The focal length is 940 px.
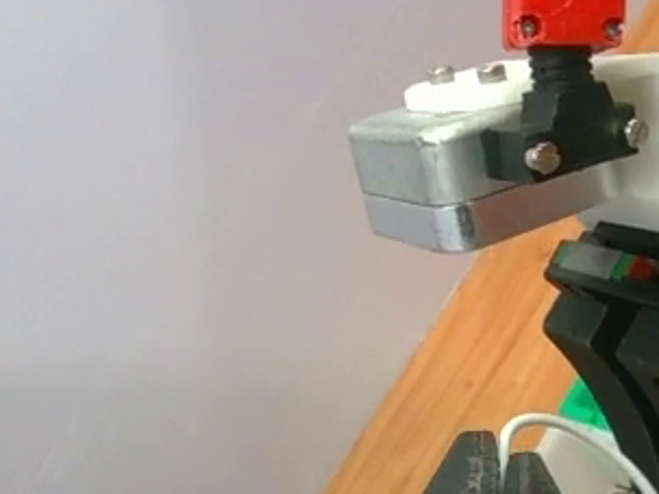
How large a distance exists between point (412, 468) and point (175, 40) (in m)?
0.405

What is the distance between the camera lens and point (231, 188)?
0.821 meters

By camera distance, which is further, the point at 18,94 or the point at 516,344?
the point at 516,344

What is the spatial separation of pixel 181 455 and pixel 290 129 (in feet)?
0.965

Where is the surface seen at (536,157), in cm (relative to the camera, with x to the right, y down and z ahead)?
(3.5, -1.5, 15.5)

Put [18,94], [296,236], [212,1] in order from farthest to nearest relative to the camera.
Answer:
1. [296,236]
2. [212,1]
3. [18,94]

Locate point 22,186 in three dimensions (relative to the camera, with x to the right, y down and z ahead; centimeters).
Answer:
(-21.7, -4.1, 74.2)

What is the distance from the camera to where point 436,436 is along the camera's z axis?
2.736ft

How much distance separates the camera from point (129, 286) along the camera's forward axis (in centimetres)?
78.6

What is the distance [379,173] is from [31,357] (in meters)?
0.620

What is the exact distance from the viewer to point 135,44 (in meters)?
0.773

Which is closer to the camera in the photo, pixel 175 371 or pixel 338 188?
pixel 175 371

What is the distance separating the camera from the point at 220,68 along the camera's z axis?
807mm

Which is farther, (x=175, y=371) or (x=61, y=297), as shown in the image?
(x=175, y=371)

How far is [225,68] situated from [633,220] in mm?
650

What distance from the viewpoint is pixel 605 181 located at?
172mm

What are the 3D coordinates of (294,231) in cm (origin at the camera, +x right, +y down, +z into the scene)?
(-2.7, -1.2, 85.5)

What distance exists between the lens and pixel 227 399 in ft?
2.746

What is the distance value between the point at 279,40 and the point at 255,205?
13.9cm

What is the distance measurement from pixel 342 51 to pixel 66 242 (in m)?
0.287

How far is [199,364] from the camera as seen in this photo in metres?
0.822

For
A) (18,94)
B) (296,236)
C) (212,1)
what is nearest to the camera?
(18,94)

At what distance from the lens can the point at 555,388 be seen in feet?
2.520
